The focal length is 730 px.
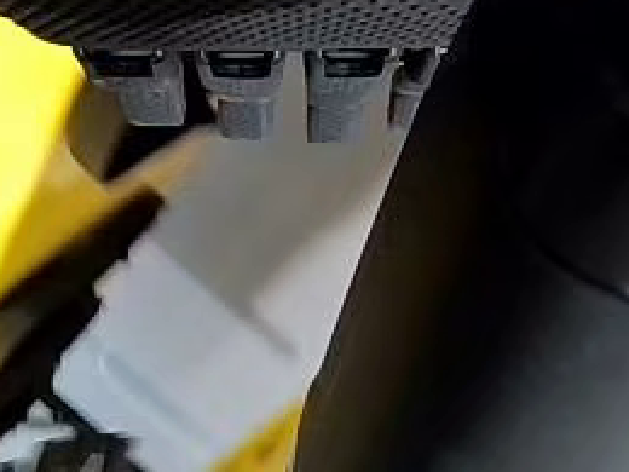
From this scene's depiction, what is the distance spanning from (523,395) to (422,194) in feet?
0.060

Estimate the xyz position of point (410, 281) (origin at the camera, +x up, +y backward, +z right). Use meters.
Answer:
(-0.004, -0.066, 0.008)

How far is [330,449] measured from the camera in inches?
3.09

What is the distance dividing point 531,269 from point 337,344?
0.029 meters

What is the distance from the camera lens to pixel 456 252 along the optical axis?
0.061 meters

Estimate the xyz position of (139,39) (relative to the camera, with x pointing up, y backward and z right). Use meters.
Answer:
(0.027, -0.097, -0.024)

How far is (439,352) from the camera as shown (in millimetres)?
64

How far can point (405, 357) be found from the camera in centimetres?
6.7

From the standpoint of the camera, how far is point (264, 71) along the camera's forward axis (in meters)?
0.131

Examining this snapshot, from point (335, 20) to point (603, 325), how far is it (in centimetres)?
5.1

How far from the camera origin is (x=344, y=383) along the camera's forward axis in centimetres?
7.6

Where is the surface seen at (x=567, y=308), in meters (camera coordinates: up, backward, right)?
(-0.005, -0.056, 0.019)

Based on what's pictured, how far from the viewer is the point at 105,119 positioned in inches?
17.86

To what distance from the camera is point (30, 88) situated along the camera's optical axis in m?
0.403

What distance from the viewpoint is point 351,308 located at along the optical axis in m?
0.077
